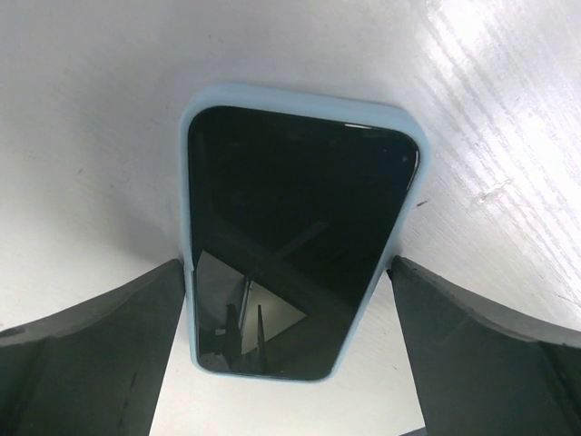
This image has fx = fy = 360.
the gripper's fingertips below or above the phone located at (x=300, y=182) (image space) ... below
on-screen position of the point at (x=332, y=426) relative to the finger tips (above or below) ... below
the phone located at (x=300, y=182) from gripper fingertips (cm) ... 5
